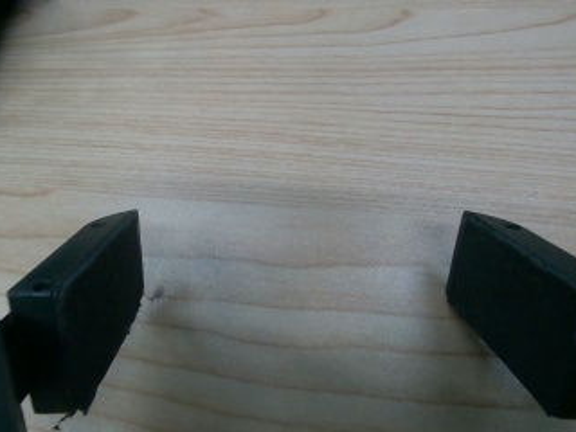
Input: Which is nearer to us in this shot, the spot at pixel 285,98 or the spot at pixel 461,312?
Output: the spot at pixel 461,312
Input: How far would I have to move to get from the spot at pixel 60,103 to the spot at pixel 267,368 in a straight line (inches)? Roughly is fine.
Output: roughly 5 in
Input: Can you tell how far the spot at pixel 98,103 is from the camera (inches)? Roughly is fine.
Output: roughly 6 in
